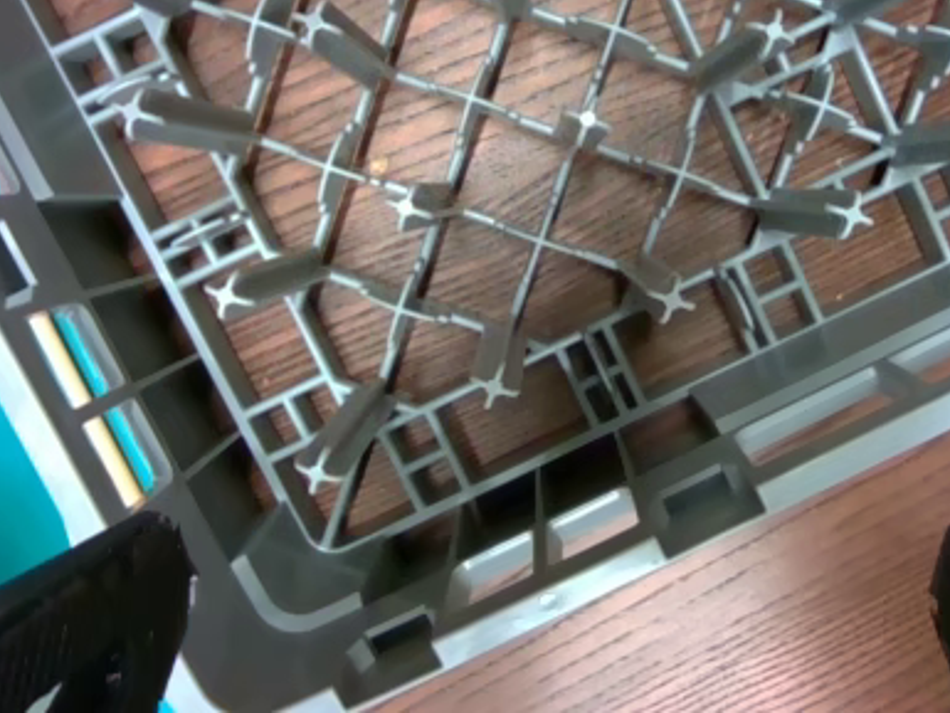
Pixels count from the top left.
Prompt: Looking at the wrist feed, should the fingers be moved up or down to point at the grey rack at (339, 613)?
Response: down

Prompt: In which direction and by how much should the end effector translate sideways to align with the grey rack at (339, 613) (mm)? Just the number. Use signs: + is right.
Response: -69

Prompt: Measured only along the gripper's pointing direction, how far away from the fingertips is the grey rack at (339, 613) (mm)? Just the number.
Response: 108

